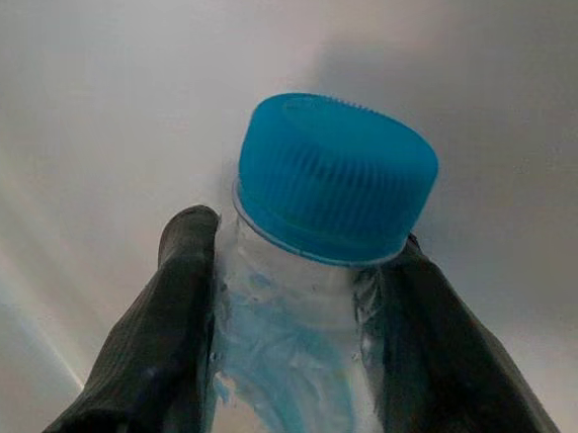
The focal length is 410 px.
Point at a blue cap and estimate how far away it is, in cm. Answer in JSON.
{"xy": [336, 181], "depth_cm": 6.3}
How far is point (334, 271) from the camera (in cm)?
7.0
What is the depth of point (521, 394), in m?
0.060
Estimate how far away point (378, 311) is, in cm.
7.2
